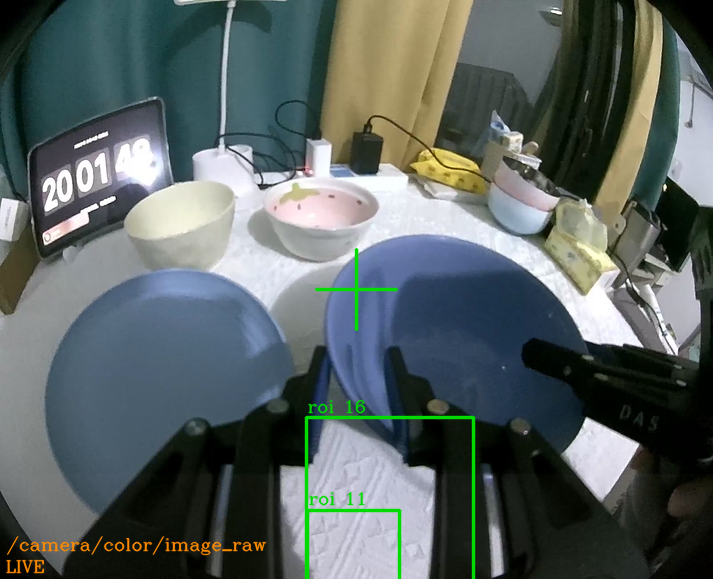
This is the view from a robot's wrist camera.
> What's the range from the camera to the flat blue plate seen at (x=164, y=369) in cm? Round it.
Its depth is about 16 cm.
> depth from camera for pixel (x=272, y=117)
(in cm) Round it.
Looks like 36 cm.
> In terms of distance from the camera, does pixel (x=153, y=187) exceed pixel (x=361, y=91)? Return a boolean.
False
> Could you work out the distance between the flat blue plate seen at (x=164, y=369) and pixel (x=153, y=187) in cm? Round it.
Approximately 28 cm.
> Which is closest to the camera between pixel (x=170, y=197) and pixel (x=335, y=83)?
That's pixel (x=170, y=197).
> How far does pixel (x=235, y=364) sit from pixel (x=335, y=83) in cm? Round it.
Somewhere around 40 cm.
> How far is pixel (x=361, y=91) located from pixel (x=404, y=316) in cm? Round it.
Roughly 36 cm.
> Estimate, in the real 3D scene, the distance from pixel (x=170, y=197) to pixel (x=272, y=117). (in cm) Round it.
The distance is about 22 cm.
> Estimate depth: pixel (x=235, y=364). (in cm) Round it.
Its depth is about 17 cm.
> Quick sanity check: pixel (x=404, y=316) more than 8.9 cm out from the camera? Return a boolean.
True
